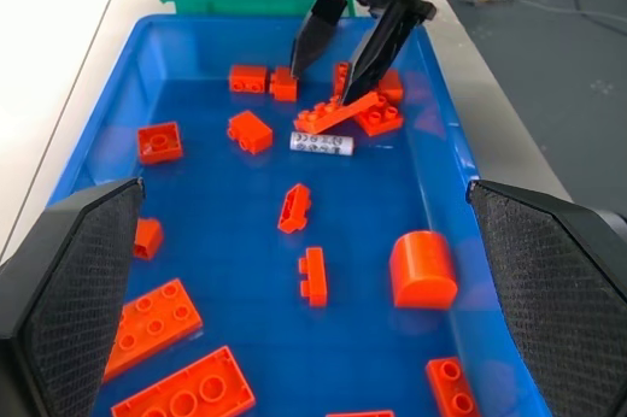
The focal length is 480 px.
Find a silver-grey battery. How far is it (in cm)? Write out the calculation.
Location: (309, 144)
Opposite edges: (290, 140), (354, 147)
Span in the image = sqrt((354 - 290)**2 + (147 - 140)**2) = 64 px
Actual span ~ 4.5 cm
Depth = focal length * actual span / span in the image = 480 * 4.5 / 64 = 33.8 cm
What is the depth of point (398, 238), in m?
0.285
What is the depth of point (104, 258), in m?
0.078
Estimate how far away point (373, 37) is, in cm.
31.2
